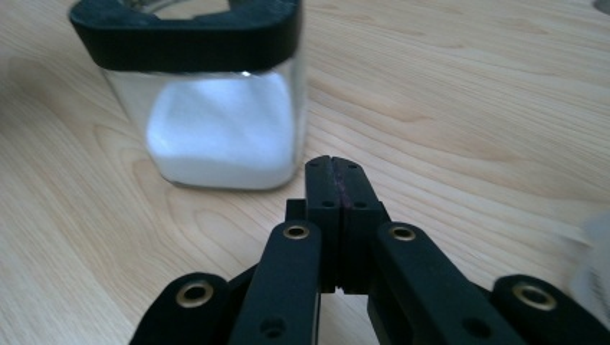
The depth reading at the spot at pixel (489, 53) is 9.1 inches.
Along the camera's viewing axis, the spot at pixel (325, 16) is 10.8 inches out.
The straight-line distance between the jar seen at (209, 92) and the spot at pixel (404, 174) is 3.9 inches.
